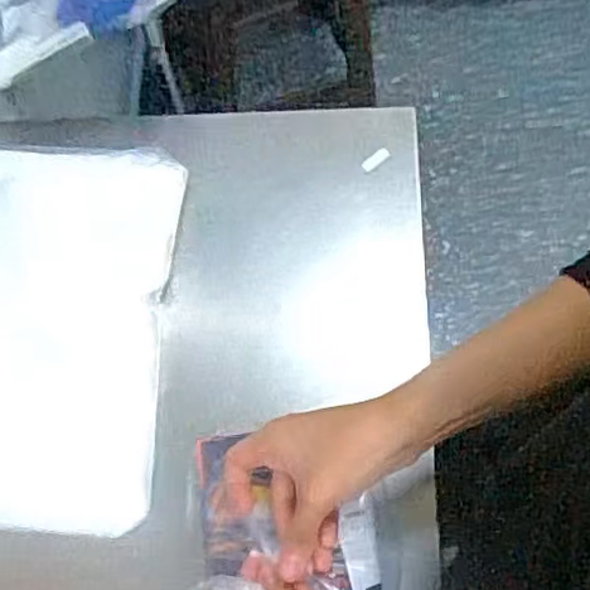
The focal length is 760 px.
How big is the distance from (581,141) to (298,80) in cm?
59.8

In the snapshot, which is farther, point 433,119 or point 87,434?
point 433,119

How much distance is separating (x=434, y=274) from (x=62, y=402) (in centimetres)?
101.0

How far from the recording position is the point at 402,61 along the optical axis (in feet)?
5.585

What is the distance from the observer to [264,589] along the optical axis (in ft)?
1.400

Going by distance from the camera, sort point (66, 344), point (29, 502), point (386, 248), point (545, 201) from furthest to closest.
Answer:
point (545, 201), point (386, 248), point (66, 344), point (29, 502)

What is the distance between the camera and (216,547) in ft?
1.601

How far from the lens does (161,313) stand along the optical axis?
2.013 ft

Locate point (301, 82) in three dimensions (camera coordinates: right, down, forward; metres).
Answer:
(0.016, -0.435, 1.703)

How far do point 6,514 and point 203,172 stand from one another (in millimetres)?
313

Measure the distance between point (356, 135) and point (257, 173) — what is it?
0.090m

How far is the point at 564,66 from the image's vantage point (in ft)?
5.429

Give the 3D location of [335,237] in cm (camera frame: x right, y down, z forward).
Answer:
(3.5, -4.5, 65.4)

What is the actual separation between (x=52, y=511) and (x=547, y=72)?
4.747 ft

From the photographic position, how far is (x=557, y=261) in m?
1.485

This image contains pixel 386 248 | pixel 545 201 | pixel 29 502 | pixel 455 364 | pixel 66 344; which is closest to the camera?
pixel 455 364

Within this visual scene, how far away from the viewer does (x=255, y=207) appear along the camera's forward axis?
652mm

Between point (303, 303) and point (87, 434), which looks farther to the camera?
point (303, 303)

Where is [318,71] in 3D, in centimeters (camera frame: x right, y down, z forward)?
(5.1, -45.6, 169.8)

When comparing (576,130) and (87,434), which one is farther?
(576,130)

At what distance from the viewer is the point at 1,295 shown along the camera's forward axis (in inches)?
23.31

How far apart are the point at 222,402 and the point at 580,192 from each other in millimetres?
1161

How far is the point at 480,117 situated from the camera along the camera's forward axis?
162.0cm
